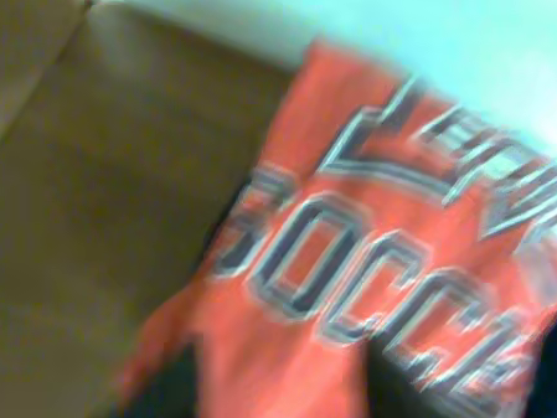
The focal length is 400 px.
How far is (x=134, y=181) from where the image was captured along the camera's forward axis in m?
0.33

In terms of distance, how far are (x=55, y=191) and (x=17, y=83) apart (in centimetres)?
10.2

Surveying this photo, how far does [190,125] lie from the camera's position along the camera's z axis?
0.35 meters

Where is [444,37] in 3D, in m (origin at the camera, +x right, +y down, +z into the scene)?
(0.116, -0.119, 0.277)

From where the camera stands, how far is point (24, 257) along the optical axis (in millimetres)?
303

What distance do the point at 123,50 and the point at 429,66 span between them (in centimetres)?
26.6

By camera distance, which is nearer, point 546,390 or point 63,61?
point 546,390

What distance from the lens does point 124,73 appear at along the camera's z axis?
1.177 ft

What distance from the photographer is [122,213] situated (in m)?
0.32

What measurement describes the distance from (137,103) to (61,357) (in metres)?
0.21

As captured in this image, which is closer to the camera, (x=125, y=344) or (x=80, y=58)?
(x=125, y=344)

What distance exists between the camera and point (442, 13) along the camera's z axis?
26.1 cm

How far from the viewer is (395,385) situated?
6.8 cm

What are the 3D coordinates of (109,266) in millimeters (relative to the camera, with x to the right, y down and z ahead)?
(-128, 43, 308)

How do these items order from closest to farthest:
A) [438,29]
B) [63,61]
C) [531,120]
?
[438,29]
[531,120]
[63,61]

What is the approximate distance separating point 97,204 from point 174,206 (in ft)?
0.20

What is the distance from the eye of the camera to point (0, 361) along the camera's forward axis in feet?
0.92

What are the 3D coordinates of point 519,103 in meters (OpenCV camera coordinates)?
(0.188, -0.082, 0.309)

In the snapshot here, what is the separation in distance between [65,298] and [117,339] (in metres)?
0.05

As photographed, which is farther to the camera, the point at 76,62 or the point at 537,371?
the point at 76,62

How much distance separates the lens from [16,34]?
0.35 metres

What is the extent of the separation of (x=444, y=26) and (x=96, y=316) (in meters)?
0.32

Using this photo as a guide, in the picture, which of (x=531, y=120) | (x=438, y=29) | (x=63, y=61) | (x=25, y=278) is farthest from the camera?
(x=63, y=61)
